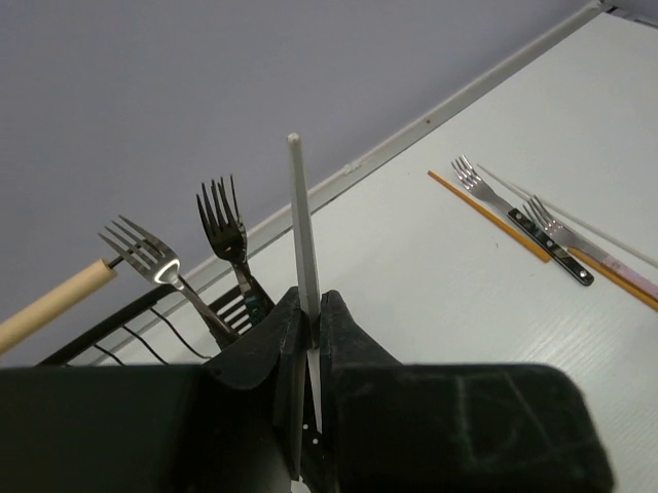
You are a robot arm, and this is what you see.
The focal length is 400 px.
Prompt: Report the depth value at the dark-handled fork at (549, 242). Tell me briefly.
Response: Estimated at 17.3 in.

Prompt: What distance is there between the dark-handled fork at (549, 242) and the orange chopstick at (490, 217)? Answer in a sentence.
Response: The distance is about 2.8 in.

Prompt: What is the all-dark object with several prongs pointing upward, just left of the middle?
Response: It is a dark fork standing with its tines up.

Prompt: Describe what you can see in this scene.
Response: A dark gripper holds a thin pale stick upright in front of a black wire rack with forks in it. To the right, more forks lie among thin orange and white sticks on a white surface. A plain grey wall is behind.

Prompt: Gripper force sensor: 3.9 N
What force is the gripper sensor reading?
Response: The gripper force sensor reads 3.9 N.

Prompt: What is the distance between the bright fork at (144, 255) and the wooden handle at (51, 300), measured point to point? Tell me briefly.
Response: Estimated: 3.2 in.

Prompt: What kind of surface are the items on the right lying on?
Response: A flat white tabletop

